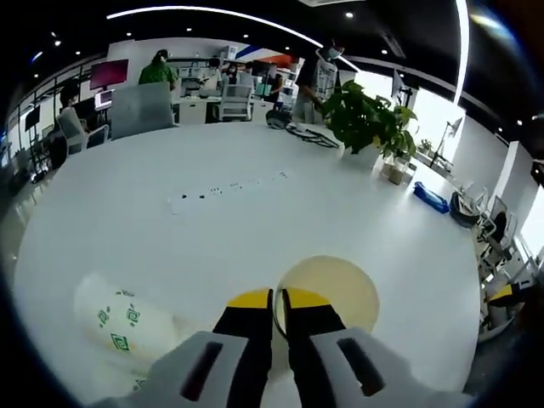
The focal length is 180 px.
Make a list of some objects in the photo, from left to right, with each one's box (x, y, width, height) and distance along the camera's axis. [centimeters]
1. gray office chair: [215, 85, 38, 36], 239.7 cm
2. computer monitor: [254, 82, 18, 14], 326.2 cm
3. black cable: [286, 123, 53, 25], 85.3 cm
4. green potted plant: [321, 80, 95, 82], 48.4 cm
5. green potted plant: [382, 106, 34, 79], 51.5 cm
6. computer monitor: [391, 70, 14, 35], 138.2 cm
7. green potted plant: [418, 139, 15, 16], 276.6 cm

